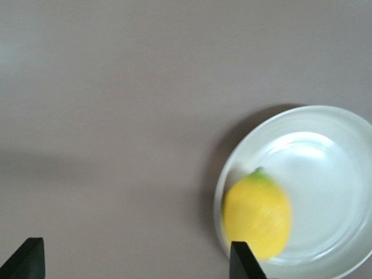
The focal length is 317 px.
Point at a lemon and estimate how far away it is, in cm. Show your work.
Position in the image: (257, 213)
Opposite edges: (230, 189), (285, 245)
Apparent span = √((285 − 230)² + (245 − 189)²) = 78 px
Real span ≈ 7.8 cm
Depth = focal length × real span ÷ apparent span = 317 × 7.8 ÷ 78 = 31.7 cm
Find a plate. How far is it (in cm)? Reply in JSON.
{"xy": [334, 182], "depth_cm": 35.7}
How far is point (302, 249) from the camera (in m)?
0.353
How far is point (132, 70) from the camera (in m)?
0.328
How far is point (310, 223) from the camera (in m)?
0.359
